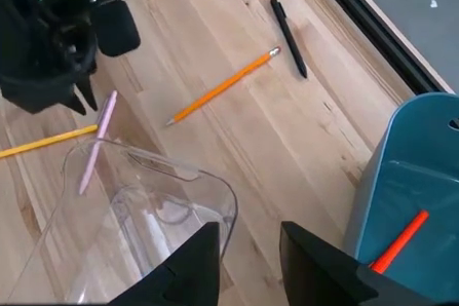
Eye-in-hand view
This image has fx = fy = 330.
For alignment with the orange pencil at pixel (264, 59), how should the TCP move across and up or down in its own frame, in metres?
right 0.047m and up 0.049m
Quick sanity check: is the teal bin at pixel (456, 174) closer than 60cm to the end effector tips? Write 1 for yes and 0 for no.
1
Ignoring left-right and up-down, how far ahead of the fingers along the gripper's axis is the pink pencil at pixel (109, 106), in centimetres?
about 35.6cm
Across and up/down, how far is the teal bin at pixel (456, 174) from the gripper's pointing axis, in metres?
right 0.262m and down 0.075m
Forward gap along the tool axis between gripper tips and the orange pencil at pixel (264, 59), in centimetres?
about 39.2cm
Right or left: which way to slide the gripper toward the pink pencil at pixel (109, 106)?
left
